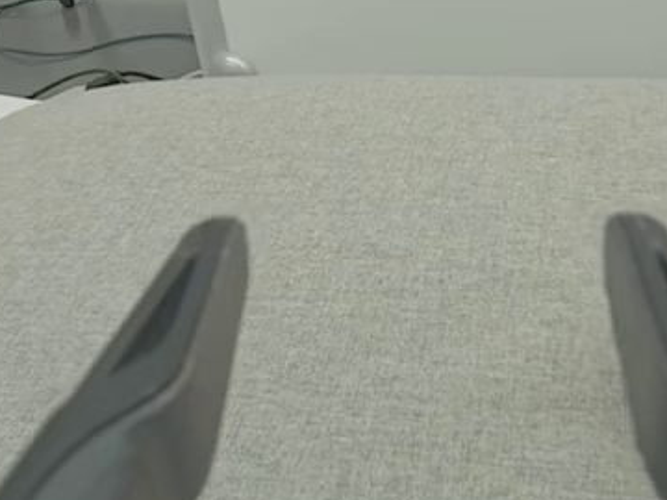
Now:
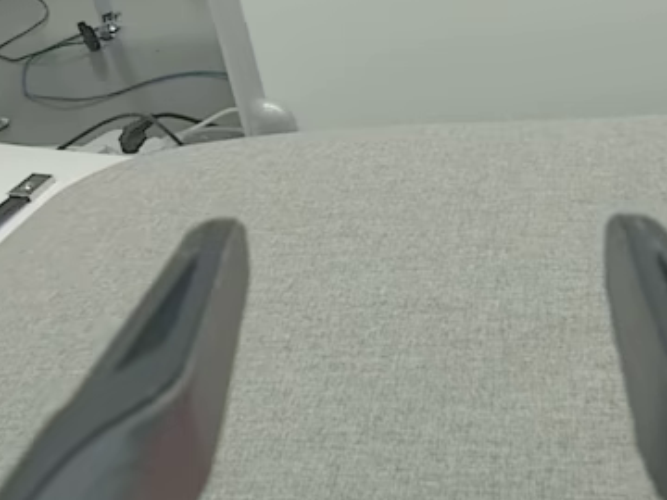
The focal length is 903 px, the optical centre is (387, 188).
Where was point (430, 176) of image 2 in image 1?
[383, 122]
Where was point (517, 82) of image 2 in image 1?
[492, 49]
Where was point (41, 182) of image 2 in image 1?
out of view
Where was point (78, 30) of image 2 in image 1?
out of view
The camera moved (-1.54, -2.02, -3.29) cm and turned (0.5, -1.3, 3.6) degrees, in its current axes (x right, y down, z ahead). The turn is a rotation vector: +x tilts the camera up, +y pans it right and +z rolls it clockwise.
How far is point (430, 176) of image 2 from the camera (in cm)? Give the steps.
Same point in image 1: (383, 122)
Lens distortion: small
Without the rotation = (383, 122) rotated by (-0.5, 1.3, -3.6) degrees = (400, 130)
Shift in y = 130 - 176 = -46 px
Pixels from centre = 130 - 188 = -58 px
Depth = (focal length * move down - pixels from centre * move ahead) / shift = (903 * (-2.02) - (-58) * (-3.29)) / (-46) = (-1824.06 - 190.82) / (-46) = -2014.88 / (-46) = 43.8 cm
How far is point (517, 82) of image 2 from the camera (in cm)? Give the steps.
Same point in image 1: (492, 49)
Lens distortion: small
Without the rotation = (492, 49) rotated by (-0.5, 1.3, -3.6) degrees = (504, 50)
Shift in y = 50 - 82 = -32 px
Pixels from centre = 50 - 188 = -138 px
Depth = (focal length * move down - pixels from centre * move ahead) / shift = (903 * (-2.02) - (-138) * (-3.29)) / (-32) = (-1824.06 - 454.02) / (-32) = -2278.08 / (-32) = 71.2 cm
